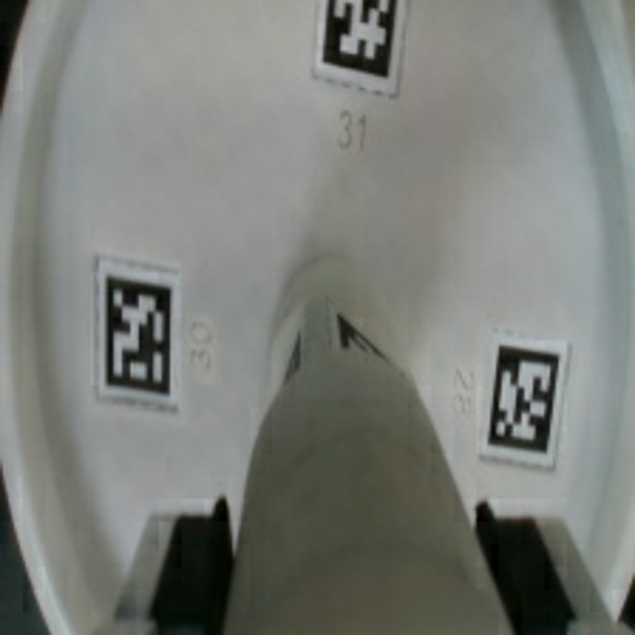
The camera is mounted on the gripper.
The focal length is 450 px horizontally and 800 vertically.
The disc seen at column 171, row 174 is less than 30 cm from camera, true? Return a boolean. True
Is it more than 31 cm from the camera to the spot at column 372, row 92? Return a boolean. False
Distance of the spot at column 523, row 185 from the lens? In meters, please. 0.135 m.
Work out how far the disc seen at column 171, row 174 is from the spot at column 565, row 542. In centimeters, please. 11.3 cm.
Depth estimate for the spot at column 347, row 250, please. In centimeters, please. 13.8 cm.
